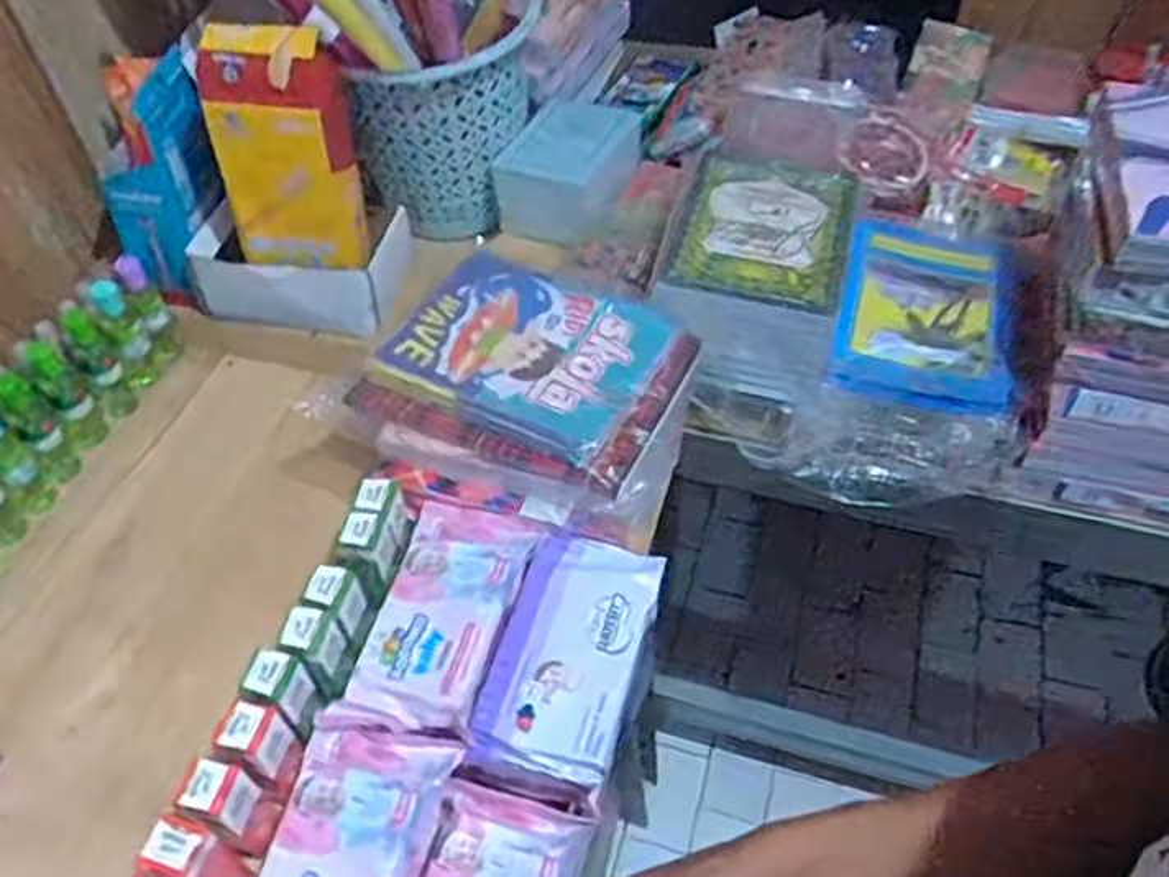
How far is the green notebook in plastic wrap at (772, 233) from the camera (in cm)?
85.2
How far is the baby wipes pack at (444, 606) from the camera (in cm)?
68.8
